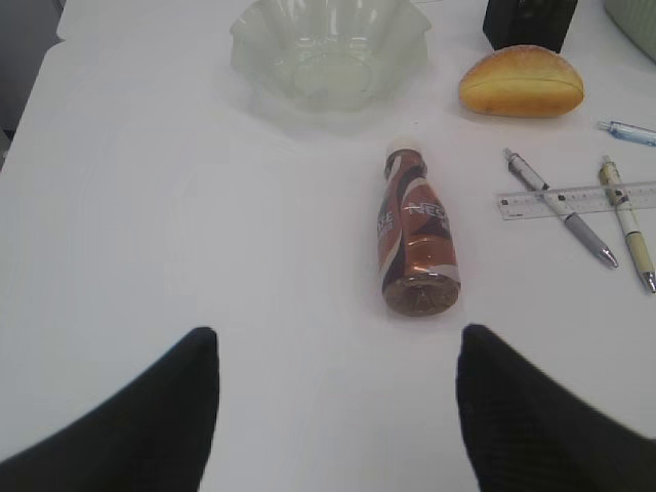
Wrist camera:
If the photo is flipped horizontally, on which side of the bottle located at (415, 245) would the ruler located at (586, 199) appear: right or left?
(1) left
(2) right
(1) left

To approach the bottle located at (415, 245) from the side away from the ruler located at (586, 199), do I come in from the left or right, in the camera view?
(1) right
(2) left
(2) left

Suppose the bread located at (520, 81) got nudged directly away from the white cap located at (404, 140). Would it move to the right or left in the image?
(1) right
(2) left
(1) right

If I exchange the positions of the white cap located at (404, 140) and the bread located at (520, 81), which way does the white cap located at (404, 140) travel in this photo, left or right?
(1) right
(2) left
(1) right

